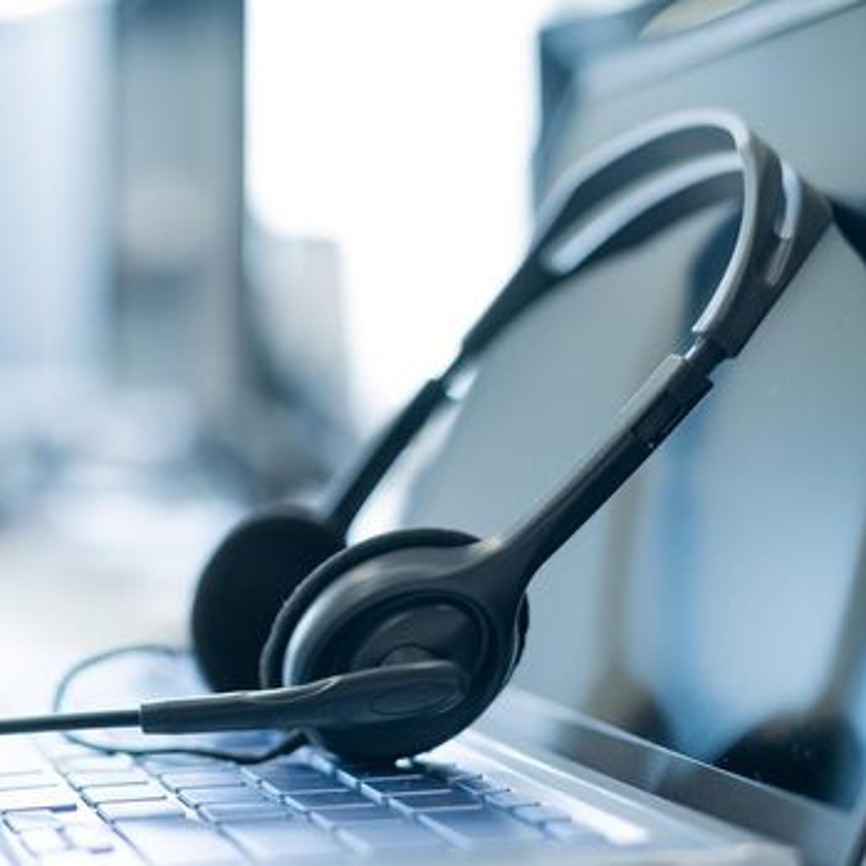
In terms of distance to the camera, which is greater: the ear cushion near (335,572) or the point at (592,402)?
The point at (592,402)
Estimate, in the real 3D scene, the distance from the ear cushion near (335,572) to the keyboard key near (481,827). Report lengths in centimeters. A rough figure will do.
6 centimeters
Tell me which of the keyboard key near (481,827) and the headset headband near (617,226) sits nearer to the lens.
The keyboard key
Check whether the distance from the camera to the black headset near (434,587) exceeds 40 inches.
No
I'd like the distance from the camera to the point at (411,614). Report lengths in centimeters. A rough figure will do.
47 centimeters
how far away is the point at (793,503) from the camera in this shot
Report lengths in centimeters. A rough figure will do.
48 centimeters
